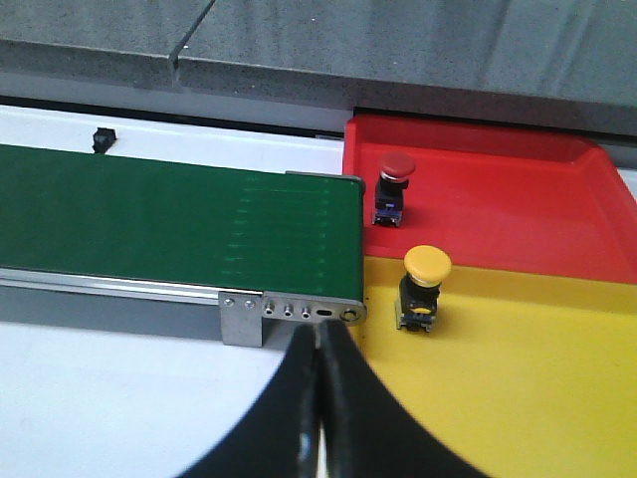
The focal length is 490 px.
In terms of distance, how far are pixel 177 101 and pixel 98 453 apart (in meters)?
0.435

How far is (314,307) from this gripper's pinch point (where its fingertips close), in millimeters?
256

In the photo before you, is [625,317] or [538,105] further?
[538,105]

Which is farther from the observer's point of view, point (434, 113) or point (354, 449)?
point (434, 113)

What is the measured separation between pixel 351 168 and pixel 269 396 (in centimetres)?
48.9

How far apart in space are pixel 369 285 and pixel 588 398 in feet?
0.654

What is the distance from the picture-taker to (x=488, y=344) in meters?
0.427

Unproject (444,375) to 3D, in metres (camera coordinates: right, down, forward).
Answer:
(0.105, 0.121, 0.402)

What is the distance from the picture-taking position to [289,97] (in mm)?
609

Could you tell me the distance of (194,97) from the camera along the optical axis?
0.631 meters

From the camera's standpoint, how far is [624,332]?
445 mm

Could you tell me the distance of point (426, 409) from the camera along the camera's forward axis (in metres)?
0.380

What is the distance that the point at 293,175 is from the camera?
1.558 feet

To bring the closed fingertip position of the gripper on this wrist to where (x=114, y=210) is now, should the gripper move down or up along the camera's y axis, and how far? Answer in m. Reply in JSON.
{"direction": "up", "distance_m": 0.046}

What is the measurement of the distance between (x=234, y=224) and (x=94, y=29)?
1.251ft

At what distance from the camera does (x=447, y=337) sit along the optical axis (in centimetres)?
43.0

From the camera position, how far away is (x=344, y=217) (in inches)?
17.20

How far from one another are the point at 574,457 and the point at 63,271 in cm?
40.1

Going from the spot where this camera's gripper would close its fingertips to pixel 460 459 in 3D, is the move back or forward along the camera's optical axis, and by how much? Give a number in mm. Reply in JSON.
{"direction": "back", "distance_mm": 53}

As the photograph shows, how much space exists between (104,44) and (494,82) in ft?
1.547

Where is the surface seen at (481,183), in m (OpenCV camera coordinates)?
(0.201, -0.053, 0.597)

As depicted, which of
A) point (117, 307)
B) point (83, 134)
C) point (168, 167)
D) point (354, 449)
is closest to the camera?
point (354, 449)

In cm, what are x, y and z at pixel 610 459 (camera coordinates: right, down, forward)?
(21.5, 16.9, 35.9)

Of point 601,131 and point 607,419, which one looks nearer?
point 607,419

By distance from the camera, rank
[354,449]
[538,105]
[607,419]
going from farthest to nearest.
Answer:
[538,105] → [607,419] → [354,449]

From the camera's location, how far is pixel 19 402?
1.204ft

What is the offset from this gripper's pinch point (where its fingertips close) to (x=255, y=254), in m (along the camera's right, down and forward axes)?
(-0.052, -0.010, 0.281)
